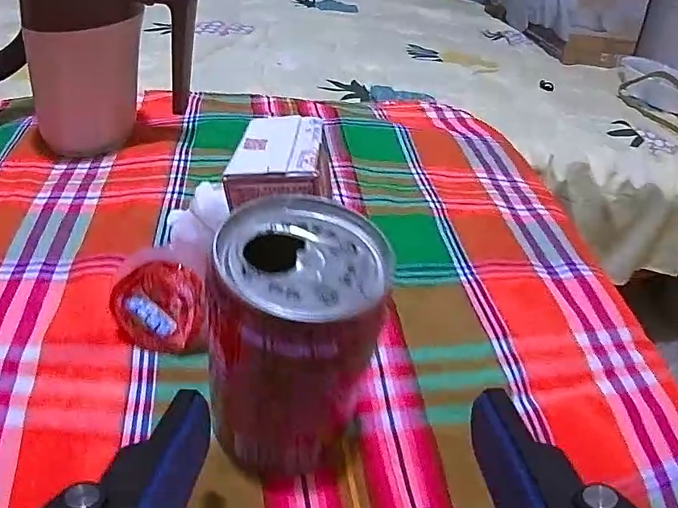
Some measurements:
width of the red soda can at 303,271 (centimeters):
4.4
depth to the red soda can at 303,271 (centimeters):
12.6
